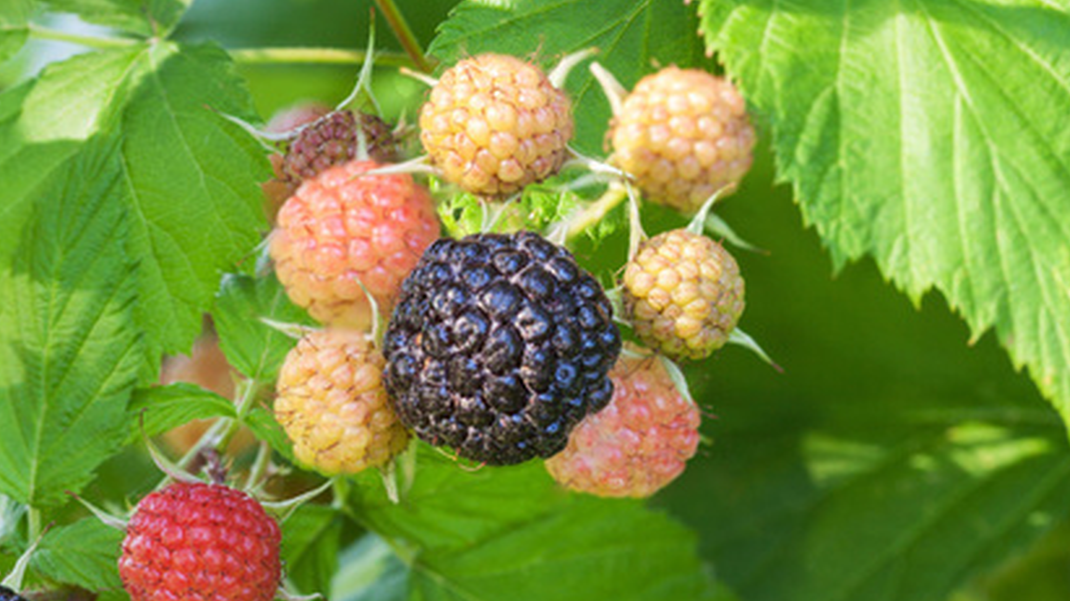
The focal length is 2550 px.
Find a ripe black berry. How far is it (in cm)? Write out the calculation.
Location: (498, 347)
Opposite edges: (407, 425), (589, 274)
Size in the image = √((589 − 407)² + (425 − 274)²) = 236 px
Actual size ≈ 1.4 cm
Depth = focal length × actual size ÷ size in the image = 2550 × 1.4 ÷ 236 = 15.1 cm
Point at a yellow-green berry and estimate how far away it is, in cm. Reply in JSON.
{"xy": [683, 136], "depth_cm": 14.7}
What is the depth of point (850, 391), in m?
0.228
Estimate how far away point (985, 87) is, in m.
0.158
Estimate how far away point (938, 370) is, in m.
0.225
